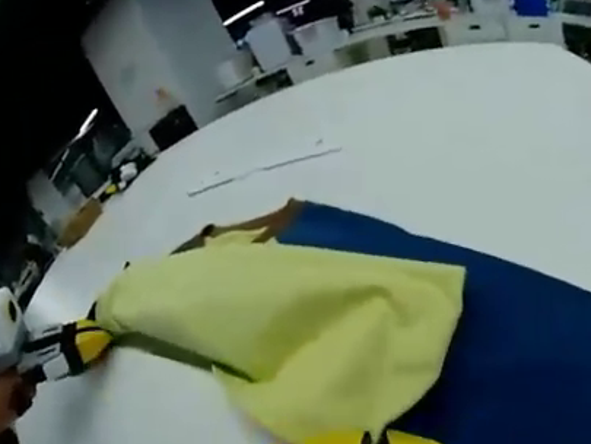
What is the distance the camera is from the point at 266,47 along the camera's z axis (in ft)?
7.171

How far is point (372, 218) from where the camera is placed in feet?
0.744

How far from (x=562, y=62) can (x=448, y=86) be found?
0.960 feet

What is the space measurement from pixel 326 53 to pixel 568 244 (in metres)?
2.287

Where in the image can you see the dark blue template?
[585,379]

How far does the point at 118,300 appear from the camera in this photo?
0.292 metres

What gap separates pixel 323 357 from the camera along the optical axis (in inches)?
5.56

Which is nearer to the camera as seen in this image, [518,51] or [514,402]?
[514,402]

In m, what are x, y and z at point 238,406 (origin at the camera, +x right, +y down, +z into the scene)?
(-0.039, 0.105, 0.158)

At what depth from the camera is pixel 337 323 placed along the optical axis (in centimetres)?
15.4

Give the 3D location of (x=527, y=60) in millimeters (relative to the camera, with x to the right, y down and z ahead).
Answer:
(422, -361, 433)

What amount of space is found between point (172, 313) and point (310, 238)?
119mm

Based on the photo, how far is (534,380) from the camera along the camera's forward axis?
0.092 m

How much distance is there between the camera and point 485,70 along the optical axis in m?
0.439

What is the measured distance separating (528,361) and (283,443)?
0.428 ft

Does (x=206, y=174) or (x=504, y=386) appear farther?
(x=206, y=174)

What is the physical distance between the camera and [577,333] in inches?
3.70

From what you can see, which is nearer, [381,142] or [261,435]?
[261,435]
